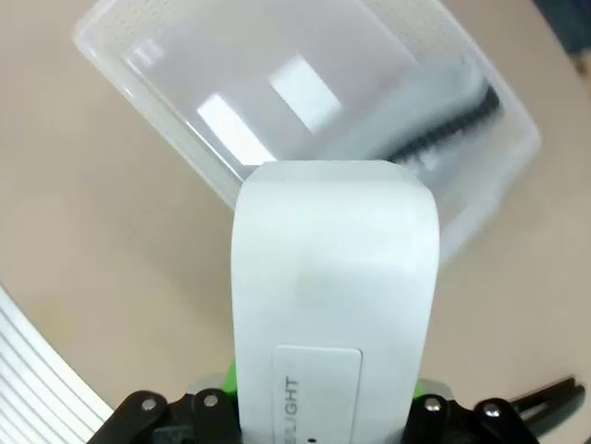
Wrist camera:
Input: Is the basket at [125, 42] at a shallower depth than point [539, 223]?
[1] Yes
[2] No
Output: 1
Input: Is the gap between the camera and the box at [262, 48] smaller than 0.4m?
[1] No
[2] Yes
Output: 2
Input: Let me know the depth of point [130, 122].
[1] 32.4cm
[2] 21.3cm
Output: 1
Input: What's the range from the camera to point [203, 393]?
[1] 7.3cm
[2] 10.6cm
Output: 2
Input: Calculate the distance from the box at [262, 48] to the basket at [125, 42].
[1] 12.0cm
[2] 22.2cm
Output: 1
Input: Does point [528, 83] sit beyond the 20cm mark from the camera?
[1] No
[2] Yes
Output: 2
